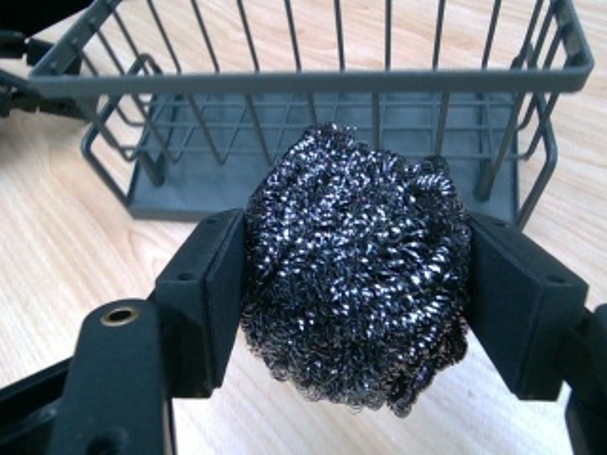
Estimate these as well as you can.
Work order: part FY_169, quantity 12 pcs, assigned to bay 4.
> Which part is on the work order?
The part on the work order is FY_169.
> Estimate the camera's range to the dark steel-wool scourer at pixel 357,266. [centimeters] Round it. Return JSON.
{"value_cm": 8}
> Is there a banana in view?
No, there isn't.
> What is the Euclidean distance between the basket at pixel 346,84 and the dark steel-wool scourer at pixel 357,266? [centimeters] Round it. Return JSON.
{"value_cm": 10}
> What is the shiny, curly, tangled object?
It is a metal scouring pad.
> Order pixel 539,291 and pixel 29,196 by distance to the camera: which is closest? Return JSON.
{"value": "pixel 539,291"}
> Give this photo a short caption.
Gripper holding a metal scourer near a wire basket
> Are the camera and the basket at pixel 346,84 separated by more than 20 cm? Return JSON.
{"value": false}
